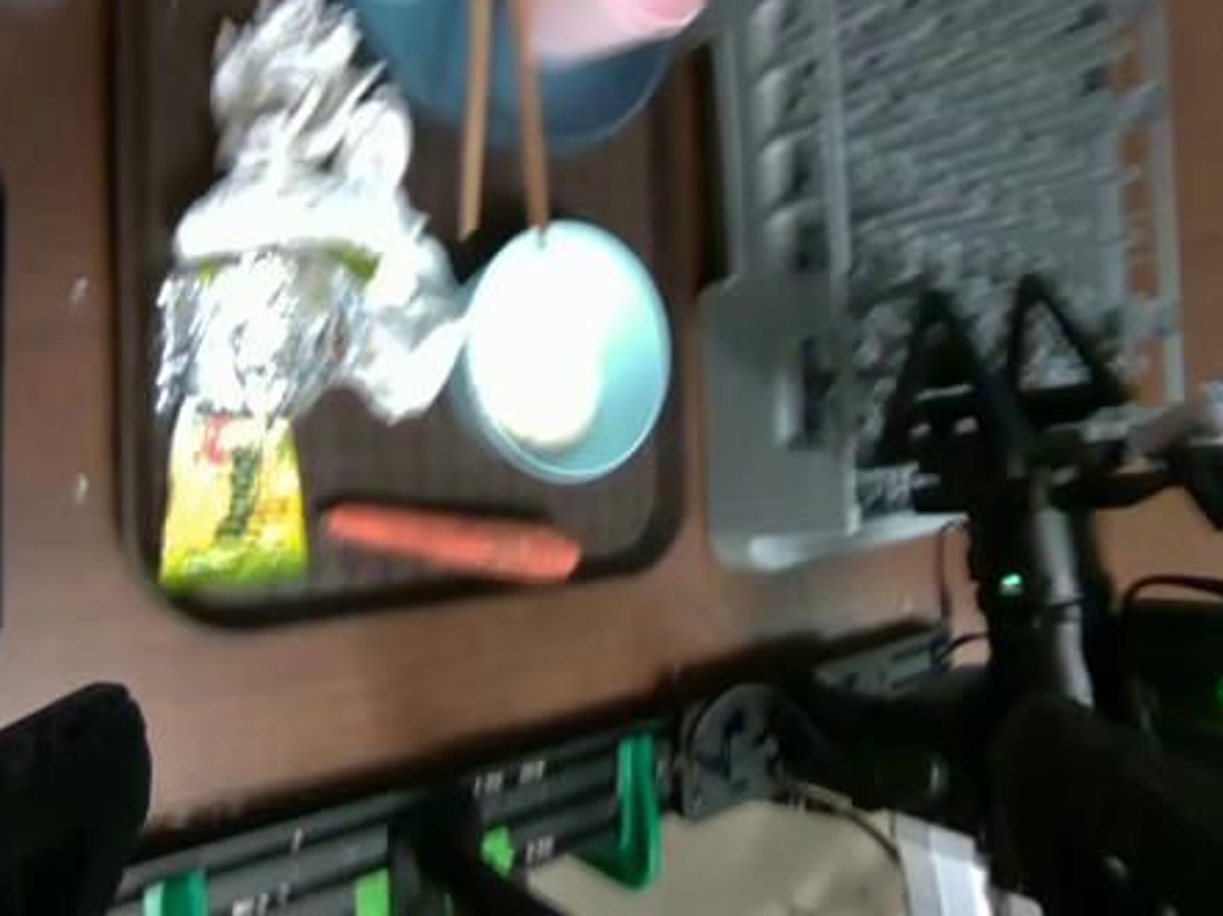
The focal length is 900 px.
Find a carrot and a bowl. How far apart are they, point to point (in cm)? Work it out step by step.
Carrot: pixel (513, 552), depth ≈ 42.6 cm
Bowl: pixel (560, 291), depth ≈ 45.8 cm
Gap across the image ≈ 12.9 cm
Depth gap = 45.8 - 42.6 = 3.2 cm
Total distance = sqrt(gap across the image^2 + depth gap^2) = sqrt(12.9^2 + 3.2^2) = 13.3 cm
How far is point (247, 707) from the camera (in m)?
0.38
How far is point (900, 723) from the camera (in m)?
0.47
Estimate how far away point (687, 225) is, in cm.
53.8
